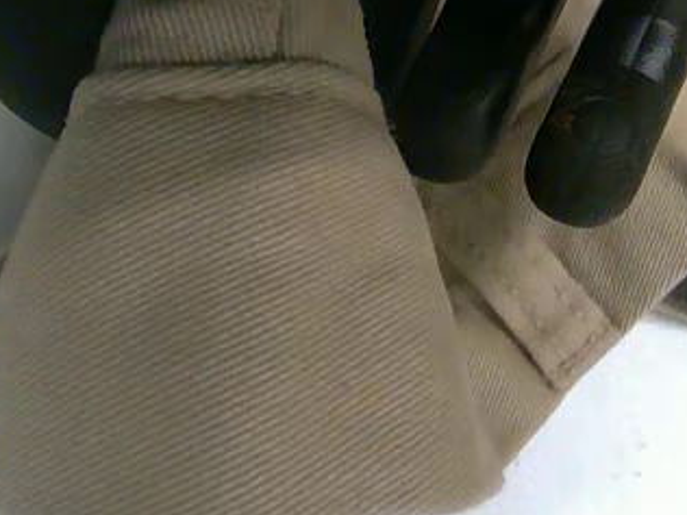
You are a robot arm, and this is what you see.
<question>I need to know if the point at x=620, y=377 is closer than 500 millimetres to the camera.
a) No
b) Yes</question>
<answer>b) Yes</answer>
<question>Depth estimate for the point at x=644, y=381, please.
a) 125 millimetres
b) 203 millimetres</question>
<answer>b) 203 millimetres</answer>
<question>What's the depth of the point at x=577, y=459 in this frame?
a) 52 millimetres
b) 339 millimetres
c) 98 millimetres
d) 182 millimetres</question>
<answer>d) 182 millimetres</answer>
<question>how far apart the point at x=646, y=400 and the point at x=605, y=416</question>
<answer>16 millimetres</answer>
<question>What distance is there between the point at x=577, y=459 and the point at x=620, y=377?
a) 27 millimetres
b) 76 millimetres
c) 45 millimetres</question>
<answer>a) 27 millimetres</answer>
